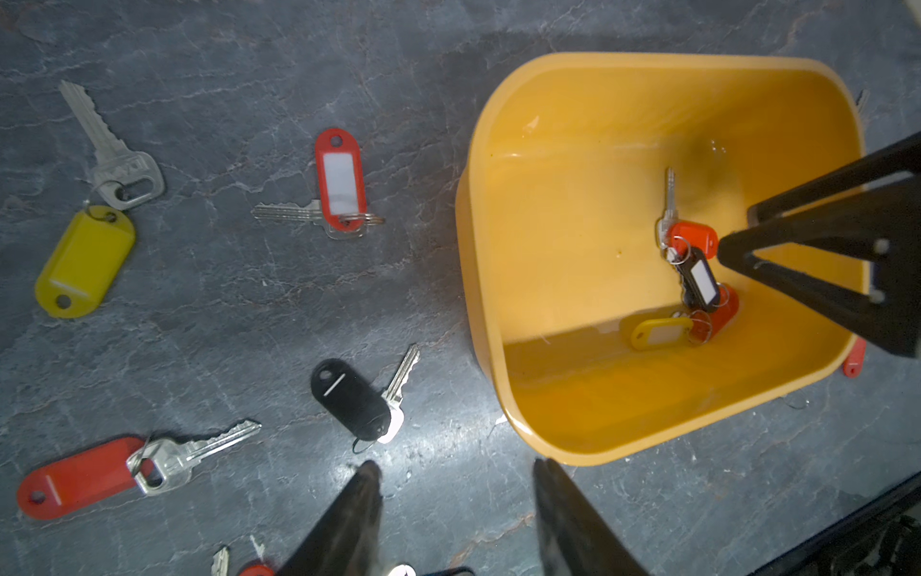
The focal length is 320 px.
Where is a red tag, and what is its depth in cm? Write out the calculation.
Location: (337, 150)
Edges: (319, 182), (362, 177)
Size in pixels = sqrt((362 - 319)^2 + (182 - 177)^2) = 43 px
Actual size ≈ 2.2 cm
Depth = focal length * actual size / size in pixels = 320 * 2.2 / 43 = 16.4 cm
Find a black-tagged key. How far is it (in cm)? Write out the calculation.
Location: (340, 389)
Edges: (316, 367), (386, 432)
Size in pixels = sqrt((386 - 316)^2 + (432 - 367)^2) = 96 px
Actual size ≈ 5.0 cm
Depth = focal length * actual size / size in pixels = 320 * 5.0 / 96 = 16.7 cm
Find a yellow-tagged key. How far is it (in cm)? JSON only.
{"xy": [97, 241], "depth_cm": 13.9}
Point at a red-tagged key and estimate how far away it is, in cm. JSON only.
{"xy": [698, 234], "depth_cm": 22.7}
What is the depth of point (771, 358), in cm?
20.2
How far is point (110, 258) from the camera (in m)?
0.14
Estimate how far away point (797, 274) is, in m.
0.16
